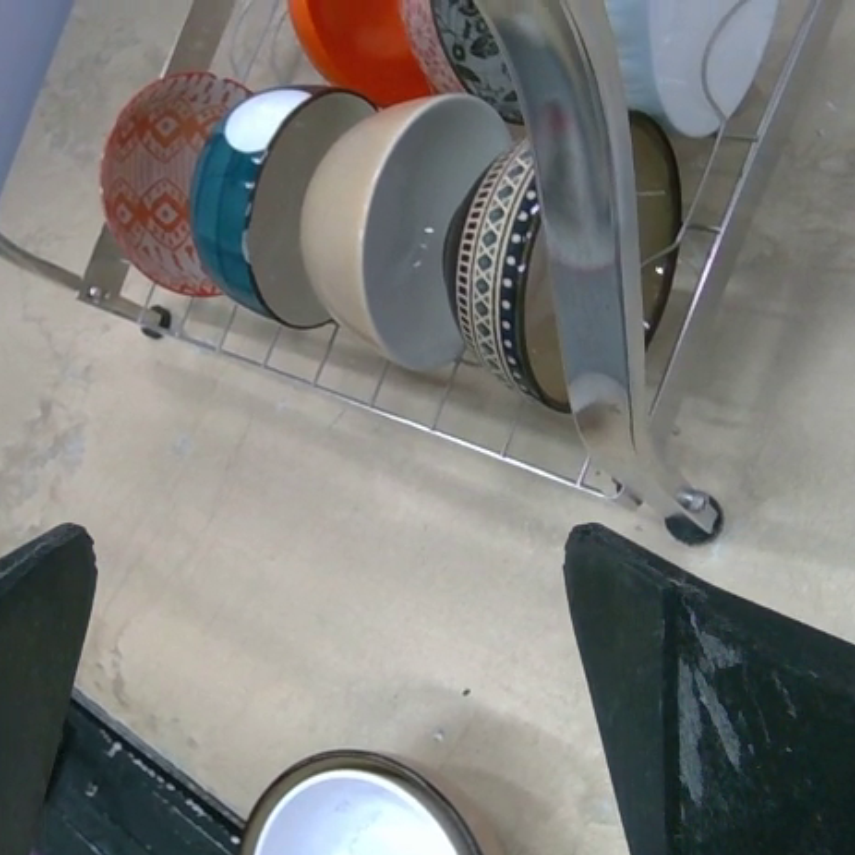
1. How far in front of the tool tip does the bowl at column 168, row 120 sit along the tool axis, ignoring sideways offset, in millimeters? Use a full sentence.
Moving straight along its axis, the tool tip reaches the level of the bowl at column 168, row 120 after 302 mm.
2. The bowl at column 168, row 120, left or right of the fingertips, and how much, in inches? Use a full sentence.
The sideways correction needed to align the end effector with the bowl at column 168, row 120 is 3.3 in left.
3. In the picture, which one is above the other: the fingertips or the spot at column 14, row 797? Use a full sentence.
In the picture, the fingertips are above the spot at column 14, row 797.
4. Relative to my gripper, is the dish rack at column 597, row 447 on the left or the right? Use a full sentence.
To grasp the dish rack at column 597, row 447, the jaws have to slide right.
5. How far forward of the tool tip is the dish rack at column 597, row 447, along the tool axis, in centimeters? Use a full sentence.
In the gripper's forward direction, the gap from the tips to the dish rack at column 597, row 447 measures 7.4 cm.
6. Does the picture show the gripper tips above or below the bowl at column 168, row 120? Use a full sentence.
The gripper tips appear below the bowl at column 168, row 120 in the picture.
